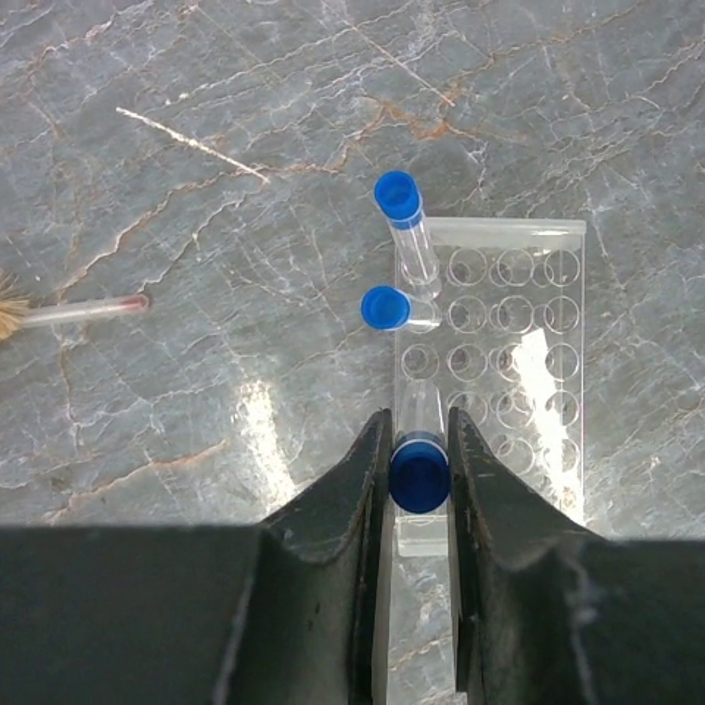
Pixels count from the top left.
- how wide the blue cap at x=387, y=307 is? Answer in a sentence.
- I'd say 1.4 cm.
